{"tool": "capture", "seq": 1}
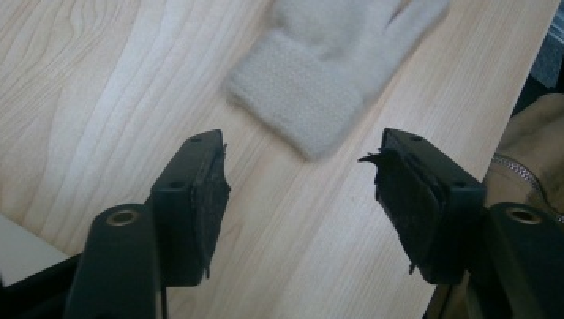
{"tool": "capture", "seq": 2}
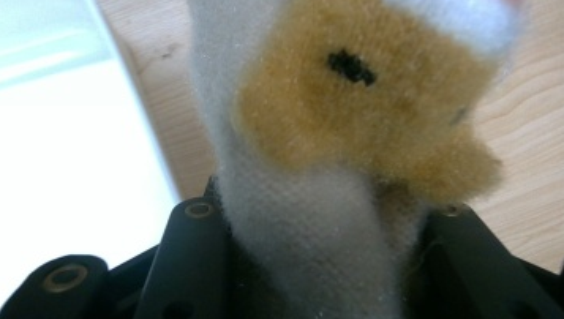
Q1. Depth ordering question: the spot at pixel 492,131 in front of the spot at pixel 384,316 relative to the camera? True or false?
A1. false

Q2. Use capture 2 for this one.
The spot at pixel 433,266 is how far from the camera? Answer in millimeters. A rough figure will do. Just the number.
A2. 68

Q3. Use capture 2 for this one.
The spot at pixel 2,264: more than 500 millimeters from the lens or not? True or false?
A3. false

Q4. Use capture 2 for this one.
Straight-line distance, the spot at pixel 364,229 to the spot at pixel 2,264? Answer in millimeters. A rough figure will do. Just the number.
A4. 264

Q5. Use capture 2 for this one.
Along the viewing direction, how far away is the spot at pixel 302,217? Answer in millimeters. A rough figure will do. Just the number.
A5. 64

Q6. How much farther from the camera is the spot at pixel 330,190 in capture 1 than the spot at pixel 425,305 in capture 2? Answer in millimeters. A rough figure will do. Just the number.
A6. 147

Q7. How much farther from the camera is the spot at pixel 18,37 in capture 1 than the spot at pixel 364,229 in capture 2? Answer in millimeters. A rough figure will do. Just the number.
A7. 141

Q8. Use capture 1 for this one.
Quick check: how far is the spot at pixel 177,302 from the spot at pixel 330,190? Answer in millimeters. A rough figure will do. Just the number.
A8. 111

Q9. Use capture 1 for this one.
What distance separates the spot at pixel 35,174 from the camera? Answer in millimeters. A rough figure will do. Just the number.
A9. 193

